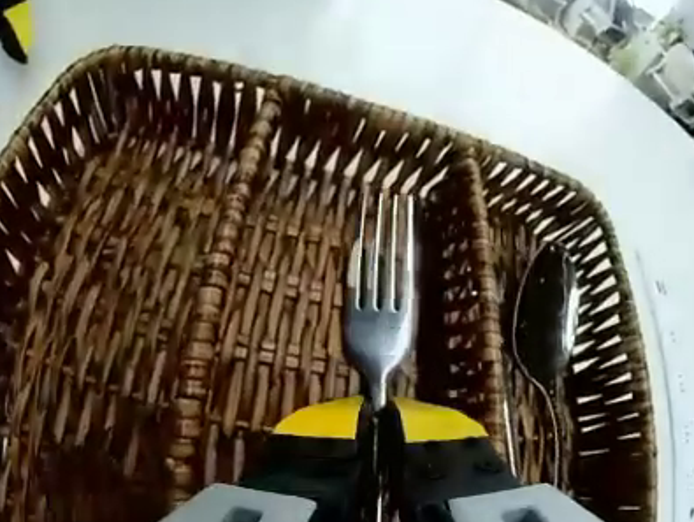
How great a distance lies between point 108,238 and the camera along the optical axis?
126 millimetres

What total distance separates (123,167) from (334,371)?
0.409 ft

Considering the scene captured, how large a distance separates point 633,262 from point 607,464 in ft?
0.588

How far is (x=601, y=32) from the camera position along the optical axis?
2.507 meters

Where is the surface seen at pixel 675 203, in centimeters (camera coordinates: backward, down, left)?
(-32.0, -6.5, -40.2)

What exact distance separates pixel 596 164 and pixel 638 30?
12.778 ft

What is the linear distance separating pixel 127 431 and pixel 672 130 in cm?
87.8

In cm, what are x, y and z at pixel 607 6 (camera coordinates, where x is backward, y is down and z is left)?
(-225.0, -241.6, -245.4)

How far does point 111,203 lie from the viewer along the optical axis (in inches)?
5.21

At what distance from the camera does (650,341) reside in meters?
0.193

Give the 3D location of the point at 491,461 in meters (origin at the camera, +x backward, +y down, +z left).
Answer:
(-0.074, 0.048, -0.033)

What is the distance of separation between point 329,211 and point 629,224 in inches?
10.37

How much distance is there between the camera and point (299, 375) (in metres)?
0.126

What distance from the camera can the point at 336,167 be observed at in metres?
0.162

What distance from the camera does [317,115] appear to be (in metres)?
0.134

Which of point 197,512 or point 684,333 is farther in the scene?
point 684,333

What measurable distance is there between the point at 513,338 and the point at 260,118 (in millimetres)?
136

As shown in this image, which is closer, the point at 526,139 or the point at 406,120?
the point at 406,120

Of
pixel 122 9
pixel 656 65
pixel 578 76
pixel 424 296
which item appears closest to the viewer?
pixel 424 296

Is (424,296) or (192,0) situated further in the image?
(192,0)

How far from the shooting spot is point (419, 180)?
161mm

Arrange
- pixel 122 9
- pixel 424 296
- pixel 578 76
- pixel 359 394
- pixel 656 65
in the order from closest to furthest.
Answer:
pixel 359 394 → pixel 424 296 → pixel 122 9 → pixel 578 76 → pixel 656 65

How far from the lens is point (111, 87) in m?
0.120
